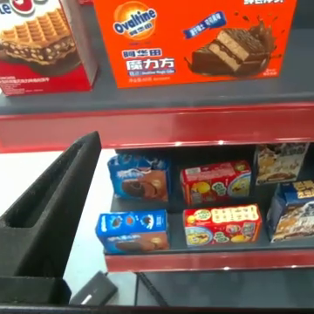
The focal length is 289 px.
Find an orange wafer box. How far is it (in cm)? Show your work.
Location: (197, 39)
Edges: (104, 43), (286, 43)
Apparent span = 286 - 104 = 182 px
Physical span: about 17.2 cm
Distance from the camera = focal length * physical span / apparent span = 289 * 17.2 / 182 = 27.3 cm
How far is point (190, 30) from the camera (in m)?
0.260
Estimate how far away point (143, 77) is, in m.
0.297
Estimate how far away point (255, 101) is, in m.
0.292
